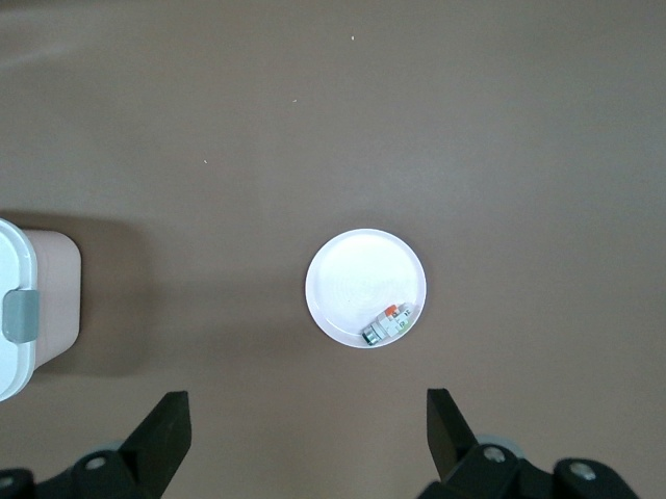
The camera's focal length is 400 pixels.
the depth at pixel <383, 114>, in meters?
0.616 m

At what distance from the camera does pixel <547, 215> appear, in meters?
0.618 m

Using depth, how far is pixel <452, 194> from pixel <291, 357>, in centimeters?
35.9 cm

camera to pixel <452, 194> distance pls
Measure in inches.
24.4 in

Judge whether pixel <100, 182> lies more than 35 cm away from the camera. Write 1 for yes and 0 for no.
1

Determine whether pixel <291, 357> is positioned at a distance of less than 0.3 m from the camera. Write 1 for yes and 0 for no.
0

